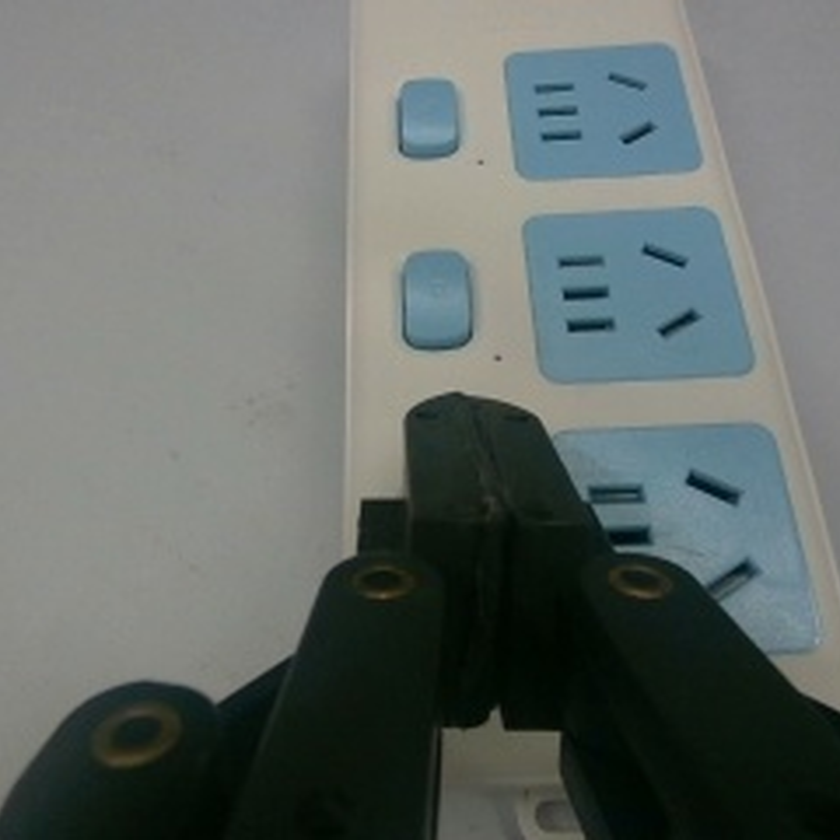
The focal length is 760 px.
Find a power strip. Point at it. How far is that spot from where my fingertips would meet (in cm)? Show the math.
Where the fingertips would meet: at (457, 463), depth ≈ 11.2 cm
Power strip: at (554, 292), depth ≈ 12.8 cm
Ahead = object depth - fingertip depth = 12.8 - 11.2 = 1.6 cm
Right of the fingertips ≈ 1.8 cm
Down from the fingertips ≈ -2.8 cm
Straight-line distance = √(ahead² + right² + down²) = √(1.6² + 1.8² + (-2.8)²) = 3.7 cm
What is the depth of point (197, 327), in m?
0.17
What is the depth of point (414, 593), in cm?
6.9
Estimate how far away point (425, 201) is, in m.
0.14
